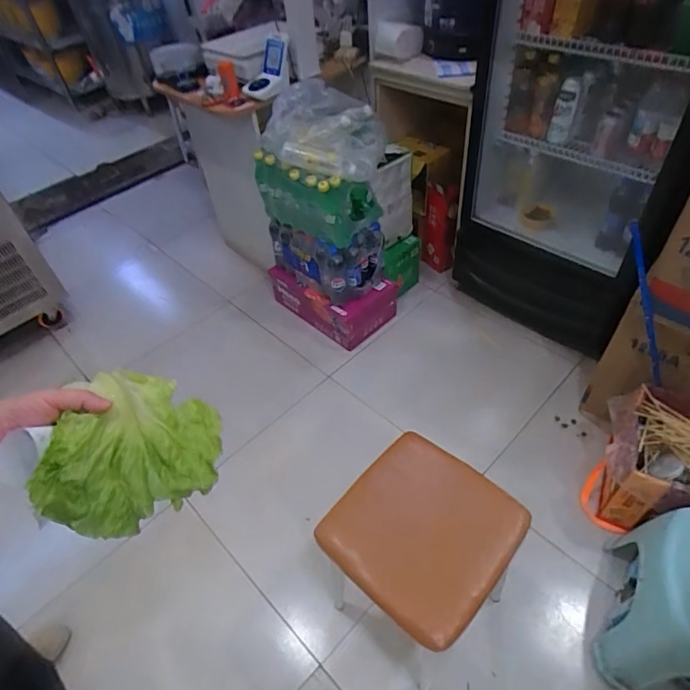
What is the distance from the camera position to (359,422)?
1554 millimetres

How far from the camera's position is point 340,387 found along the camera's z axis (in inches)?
64.89

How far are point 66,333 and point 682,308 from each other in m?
2.137

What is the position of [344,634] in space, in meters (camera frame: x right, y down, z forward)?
(-0.001, 0.693, 1.133)

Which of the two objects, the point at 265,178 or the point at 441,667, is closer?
the point at 441,667

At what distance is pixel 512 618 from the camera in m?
1.136

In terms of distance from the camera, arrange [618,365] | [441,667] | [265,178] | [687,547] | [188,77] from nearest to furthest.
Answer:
[687,547], [441,667], [618,365], [265,178], [188,77]

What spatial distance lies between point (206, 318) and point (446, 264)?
1078 mm

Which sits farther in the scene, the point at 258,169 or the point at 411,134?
the point at 411,134

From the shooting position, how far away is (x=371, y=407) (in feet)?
5.240

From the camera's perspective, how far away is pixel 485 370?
1.657m

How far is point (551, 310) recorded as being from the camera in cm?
161.6

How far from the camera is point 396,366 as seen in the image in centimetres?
170.7

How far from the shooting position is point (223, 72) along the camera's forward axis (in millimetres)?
1641

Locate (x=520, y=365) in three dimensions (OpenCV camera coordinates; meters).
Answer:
(0.610, 0.073, 1.646)

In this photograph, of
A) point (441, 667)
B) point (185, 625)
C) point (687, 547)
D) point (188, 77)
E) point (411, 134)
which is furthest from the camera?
point (411, 134)

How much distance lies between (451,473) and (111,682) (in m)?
0.936

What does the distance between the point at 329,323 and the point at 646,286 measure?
0.998 m

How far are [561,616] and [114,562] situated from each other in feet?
3.726

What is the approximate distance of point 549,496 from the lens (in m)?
1.329

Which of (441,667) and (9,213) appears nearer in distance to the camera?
(441,667)

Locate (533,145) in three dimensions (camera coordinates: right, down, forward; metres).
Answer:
(0.582, -0.614, 1.456)

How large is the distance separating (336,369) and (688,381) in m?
1.027
